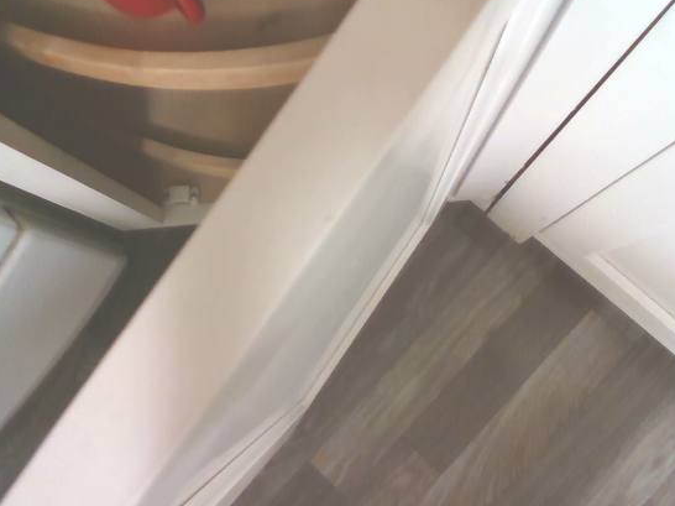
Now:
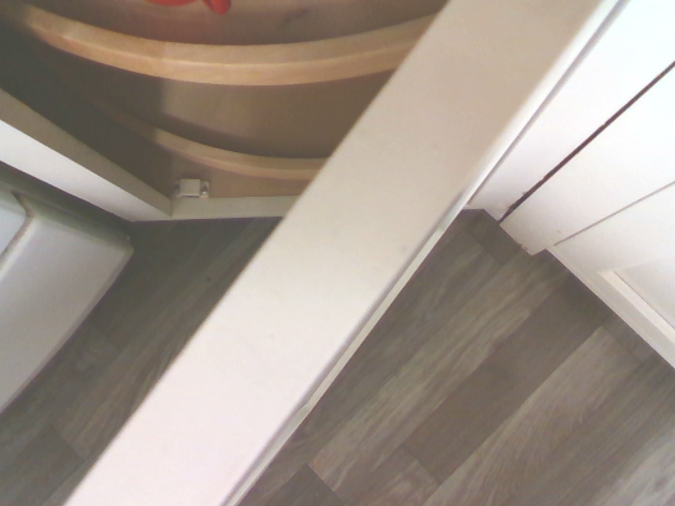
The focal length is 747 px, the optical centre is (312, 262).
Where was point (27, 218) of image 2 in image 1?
[19, 231]
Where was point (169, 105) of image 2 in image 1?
[156, 115]
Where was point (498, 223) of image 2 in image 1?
[485, 213]
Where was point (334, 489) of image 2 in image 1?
[336, 484]
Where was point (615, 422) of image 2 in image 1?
[609, 404]
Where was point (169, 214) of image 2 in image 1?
[161, 221]
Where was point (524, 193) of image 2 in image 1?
[507, 182]
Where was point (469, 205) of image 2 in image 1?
[453, 197]
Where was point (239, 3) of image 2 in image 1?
[214, 11]
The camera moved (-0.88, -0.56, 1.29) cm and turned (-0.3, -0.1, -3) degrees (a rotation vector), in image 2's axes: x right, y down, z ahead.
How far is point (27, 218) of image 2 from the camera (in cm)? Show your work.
Same point in image 1: (19, 231)
Lens distortion: small
With the camera's turn undone = (19, 231) rotated by (0.3, 0.1, 3) degrees = (23, 212)
Parallax in y = 212 - 218 = -6 px, too small to triangulate
Depth by eye ≈ 63.9 cm
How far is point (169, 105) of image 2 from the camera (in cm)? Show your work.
Same point in image 1: (156, 115)
Lens distortion: small
With the camera's turn undone = (156, 115) rotated by (0.3, 0.1, 3) degrees = (165, 103)
Parallax in x = 165 - 169 = -4 px, too small to triangulate
Depth by eye ≈ 81.9 cm
